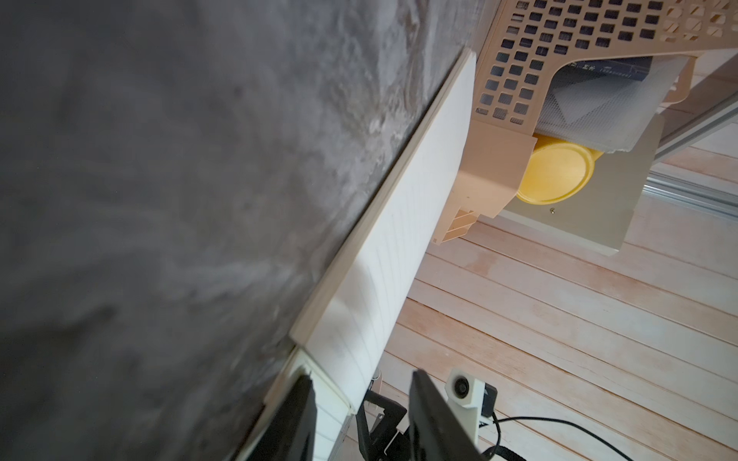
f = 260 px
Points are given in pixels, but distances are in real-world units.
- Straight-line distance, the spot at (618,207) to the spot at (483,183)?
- 12.1 in.
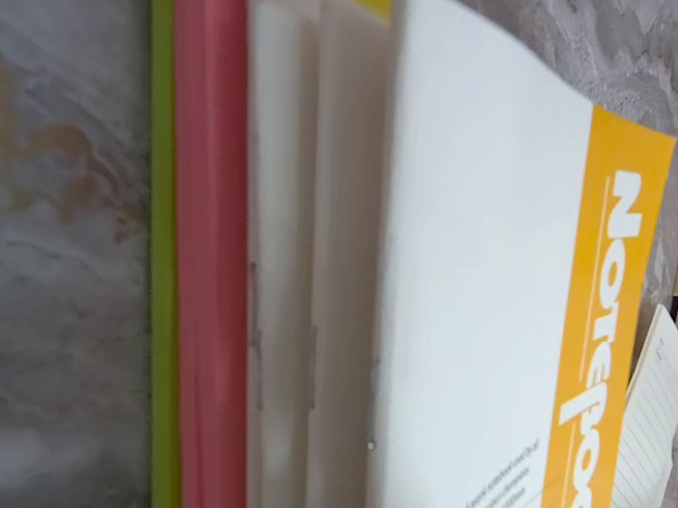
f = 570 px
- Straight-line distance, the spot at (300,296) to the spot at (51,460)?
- 1.8 in.
